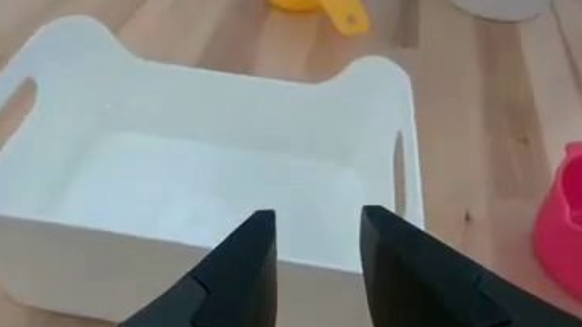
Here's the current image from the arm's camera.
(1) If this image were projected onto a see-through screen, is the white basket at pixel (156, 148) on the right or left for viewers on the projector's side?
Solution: Left
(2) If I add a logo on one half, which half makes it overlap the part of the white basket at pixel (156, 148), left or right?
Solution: Left
